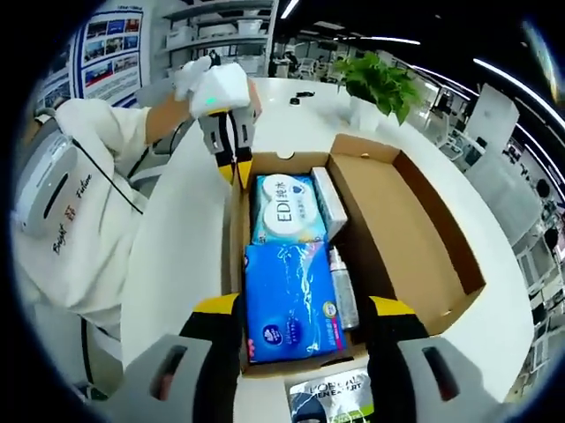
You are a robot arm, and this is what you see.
Prompt: Given 10 cm, is pixel x=171, y=231 nearer the camera than that? (yes/no)
Response: no

Prompt: Need depth of pixel x=370, y=246 from the camera.
Response: I'd estimate 20.4 cm.

Prompt: Which one is more in the foreground, pixel x=165, y=239 or pixel x=257, y=131?
Response: Pixel x=165, y=239 is closer to the camera.

Prompt: If I'm looking through this camera, how far away is pixel x=193, y=134?
Response: Estimated at 49.0 cm.

Prompt: Say which is nearer to the lens: pixel x=210, y=213 or pixel x=340, y=278.
Response: Pixel x=340, y=278 is in front.

